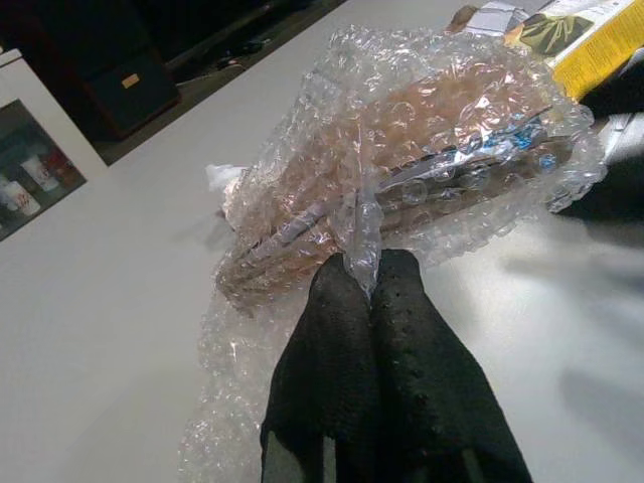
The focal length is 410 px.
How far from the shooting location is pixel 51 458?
0.232 m

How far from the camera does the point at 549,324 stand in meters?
0.191

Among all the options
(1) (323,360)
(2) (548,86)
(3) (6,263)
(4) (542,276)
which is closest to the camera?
(1) (323,360)

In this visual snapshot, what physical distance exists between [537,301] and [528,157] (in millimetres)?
135

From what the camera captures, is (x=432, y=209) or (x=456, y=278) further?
(x=456, y=278)

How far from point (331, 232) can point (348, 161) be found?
1.8cm

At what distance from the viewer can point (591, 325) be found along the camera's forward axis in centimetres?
18.4

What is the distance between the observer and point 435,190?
3.66 inches

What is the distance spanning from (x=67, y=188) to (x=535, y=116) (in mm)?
1067

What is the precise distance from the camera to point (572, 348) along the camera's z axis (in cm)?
17.9

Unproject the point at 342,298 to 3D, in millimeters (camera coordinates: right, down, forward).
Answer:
(3, 11, 77)

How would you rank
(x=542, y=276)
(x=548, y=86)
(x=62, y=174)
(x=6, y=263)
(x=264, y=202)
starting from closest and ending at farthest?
(x=548, y=86), (x=264, y=202), (x=542, y=276), (x=6, y=263), (x=62, y=174)

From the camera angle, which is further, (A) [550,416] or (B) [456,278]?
(B) [456,278]

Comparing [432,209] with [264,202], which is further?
[264,202]

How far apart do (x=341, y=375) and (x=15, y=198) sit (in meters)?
1.055

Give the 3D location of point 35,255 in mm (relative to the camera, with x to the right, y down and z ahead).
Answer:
(-325, 16, 456)

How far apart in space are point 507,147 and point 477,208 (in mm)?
19

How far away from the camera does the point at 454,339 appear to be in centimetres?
6.7

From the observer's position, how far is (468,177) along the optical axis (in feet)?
0.303

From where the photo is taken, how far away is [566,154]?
0.093 metres

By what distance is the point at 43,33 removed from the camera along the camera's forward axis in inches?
33.64

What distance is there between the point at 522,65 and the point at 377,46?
0.123 ft

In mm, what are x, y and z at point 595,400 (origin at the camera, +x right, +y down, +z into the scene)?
(107, 63, 161)
